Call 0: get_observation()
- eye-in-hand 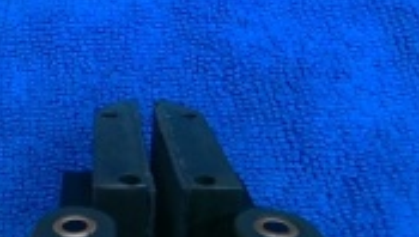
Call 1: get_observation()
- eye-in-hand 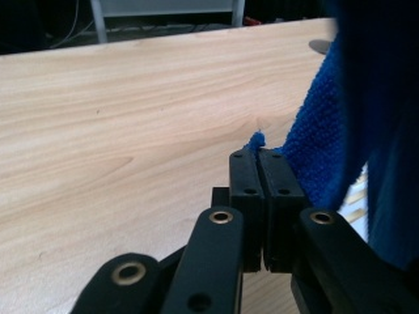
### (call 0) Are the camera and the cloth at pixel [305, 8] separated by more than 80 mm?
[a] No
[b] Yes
[b]

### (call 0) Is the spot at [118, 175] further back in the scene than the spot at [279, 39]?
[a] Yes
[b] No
[b]

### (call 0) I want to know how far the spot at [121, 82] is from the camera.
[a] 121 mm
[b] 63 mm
[a]

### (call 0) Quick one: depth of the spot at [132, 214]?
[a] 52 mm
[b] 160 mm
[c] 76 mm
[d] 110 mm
[c]

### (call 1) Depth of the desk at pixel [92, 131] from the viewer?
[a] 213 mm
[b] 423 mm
[a]

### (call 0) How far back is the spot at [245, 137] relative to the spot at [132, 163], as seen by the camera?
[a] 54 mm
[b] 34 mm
[b]

